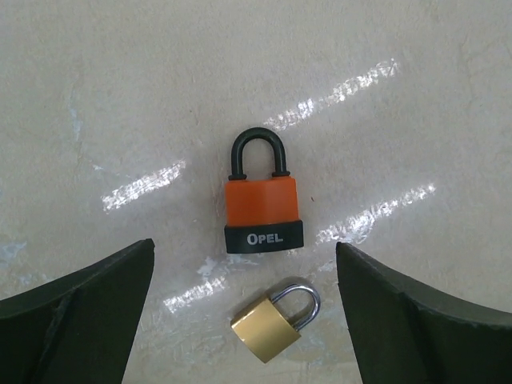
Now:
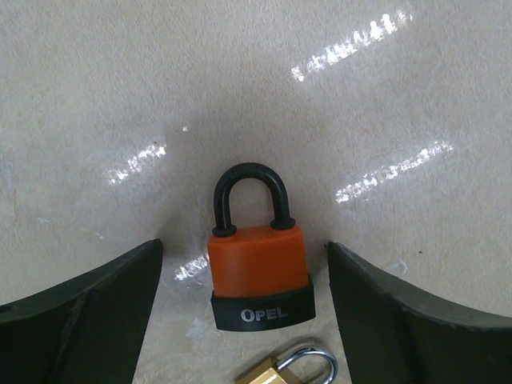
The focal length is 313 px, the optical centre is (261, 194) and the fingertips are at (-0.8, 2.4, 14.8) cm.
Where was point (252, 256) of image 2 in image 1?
[257, 193]
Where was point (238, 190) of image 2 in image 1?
[249, 149]
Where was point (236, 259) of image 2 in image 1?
[245, 196]
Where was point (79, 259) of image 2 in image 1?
[122, 201]
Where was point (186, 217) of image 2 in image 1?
[208, 169]
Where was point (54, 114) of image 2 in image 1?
[119, 87]
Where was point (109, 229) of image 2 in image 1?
[148, 177]
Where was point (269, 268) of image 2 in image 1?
[270, 202]
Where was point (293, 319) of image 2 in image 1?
[286, 244]
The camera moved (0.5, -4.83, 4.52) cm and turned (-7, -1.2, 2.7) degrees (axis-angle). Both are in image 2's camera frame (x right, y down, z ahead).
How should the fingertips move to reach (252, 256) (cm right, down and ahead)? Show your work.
In image 1: (257, 193)
Lens distortion: small
Corrected for the turn = (257, 193) rotated by (7, 1.2, -2.7) degrees = (263, 155)
Disparity in y = 155 - 256 = -101 px
Pixels from centre = 155 - 194 = -39 px
Depth = (focal length * move down - pixels from centre * move ahead) / disparity = (313 * (-4.83) - (-39) * 4.52) / (-101) = (-1511.79 - (-176.28)) / (-101) = -1335.51 / (-101) = 13.2 cm
Right of the camera = (x - centre x) * depth / focal length = (252 - 261) * 13.2 / 313 = -0.4 cm
Down from the camera = (y - centre y) * depth / focal length = (256 - 194) * 13.2 / 313 = 2.6 cm
From the fingertips = (right, down, depth) - fingertips = (-0.4, 2.6, 13.2) - (-0.8, 2.4, 14.8) = (0.4, 0.2, -1.6) cm
If I closed now, would that point be between the fingertips? maybe
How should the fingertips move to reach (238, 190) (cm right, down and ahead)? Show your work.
In image 1: (249, 149)
Lens distortion: small
Corrected for the turn = (249, 149) rotated by (7, 1.2, -2.7) degrees = (252, 110)
Disparity in y = 110 - 190 = -80 px
Pixels from centre = 110 - 194 = -84 px
Depth = (focal length * move down - pixels from centre * move ahead) / disparity = (313 * (-4.83) - (-84) * 4.52) / (-80) = (-1511.79 - (-379.68)) / (-80) = -1132.11 / (-80) = 14.2 cm
Right of the camera = (x - centre x) * depth / focal length = (238 - 261) * 14.2 / 313 = -1.0 cm
Down from the camera = (y - centre y) * depth / focal length = (190 - 194) * 14.2 / 313 = -0.2 cm
From the fingertips = (right, down, depth) - fingertips = (-1.0, -0.2, 14.2) - (-0.8, 2.4, 14.8) = (-0.2, -2.6, -0.6) cm
If I closed now, would that point be between the fingertips? no
